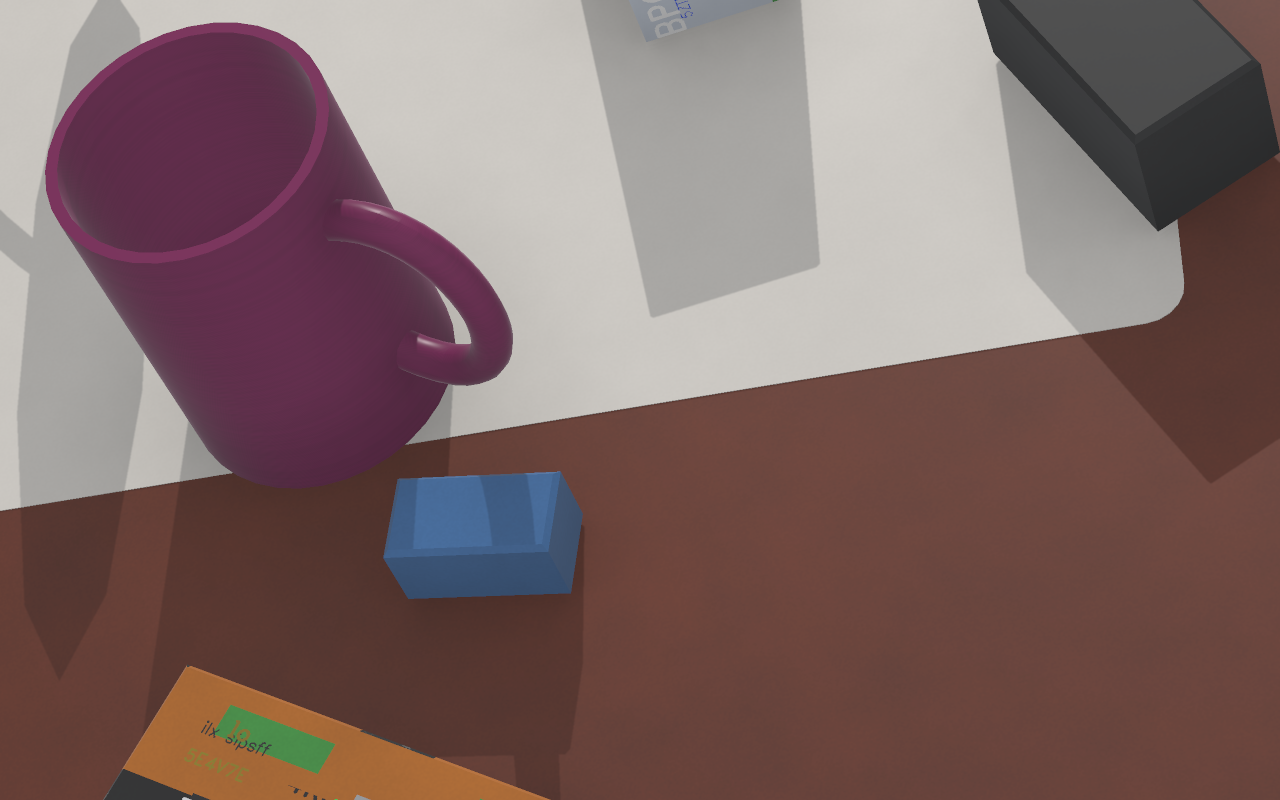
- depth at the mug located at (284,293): 885 mm
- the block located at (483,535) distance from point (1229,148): 199 mm
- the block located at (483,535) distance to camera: 894 mm
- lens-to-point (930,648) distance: 870 mm
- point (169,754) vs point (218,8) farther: point (218,8)
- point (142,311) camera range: 890 mm
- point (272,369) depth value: 903 mm
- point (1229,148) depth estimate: 908 mm
